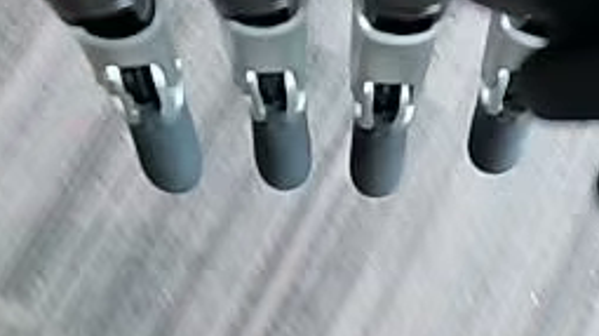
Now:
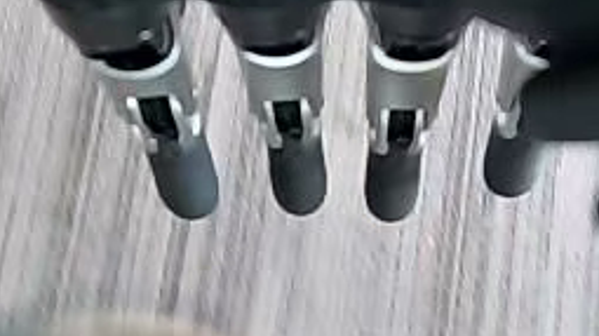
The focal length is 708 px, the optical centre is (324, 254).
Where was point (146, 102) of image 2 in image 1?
on the gripper
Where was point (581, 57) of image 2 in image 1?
on the gripper
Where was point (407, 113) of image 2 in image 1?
on the gripper
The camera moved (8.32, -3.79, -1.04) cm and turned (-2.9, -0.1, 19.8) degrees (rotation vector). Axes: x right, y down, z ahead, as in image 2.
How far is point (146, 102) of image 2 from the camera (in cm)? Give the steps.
Same point in image 1: it moves with the camera, so can't triangulate
Depth ~ 13.9 cm
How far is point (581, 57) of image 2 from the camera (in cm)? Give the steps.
Same point in image 1: it moves with the camera, so can't triangulate
Depth ~ 7.0 cm
